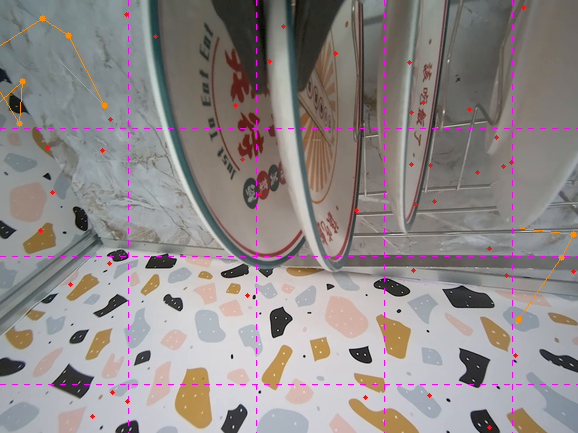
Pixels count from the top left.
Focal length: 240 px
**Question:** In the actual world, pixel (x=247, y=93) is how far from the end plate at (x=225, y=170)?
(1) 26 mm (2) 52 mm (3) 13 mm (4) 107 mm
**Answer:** 2

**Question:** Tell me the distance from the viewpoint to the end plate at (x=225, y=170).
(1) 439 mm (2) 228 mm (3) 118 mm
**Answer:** 3

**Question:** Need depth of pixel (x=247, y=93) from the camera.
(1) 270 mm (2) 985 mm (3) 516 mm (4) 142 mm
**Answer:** 4

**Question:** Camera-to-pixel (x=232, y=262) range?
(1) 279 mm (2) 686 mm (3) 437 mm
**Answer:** 3

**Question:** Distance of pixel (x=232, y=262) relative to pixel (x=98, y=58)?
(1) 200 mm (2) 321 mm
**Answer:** 2

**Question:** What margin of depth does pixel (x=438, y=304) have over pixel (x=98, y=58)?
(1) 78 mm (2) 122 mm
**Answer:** 1

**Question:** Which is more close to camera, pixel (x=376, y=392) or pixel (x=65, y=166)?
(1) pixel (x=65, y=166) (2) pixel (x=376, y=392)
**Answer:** 2

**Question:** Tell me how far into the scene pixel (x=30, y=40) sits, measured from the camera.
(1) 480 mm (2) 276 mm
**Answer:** 2

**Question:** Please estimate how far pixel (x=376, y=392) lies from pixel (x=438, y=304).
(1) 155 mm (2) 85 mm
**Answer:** 1

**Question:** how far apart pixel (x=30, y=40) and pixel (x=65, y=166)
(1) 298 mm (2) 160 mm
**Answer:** 2

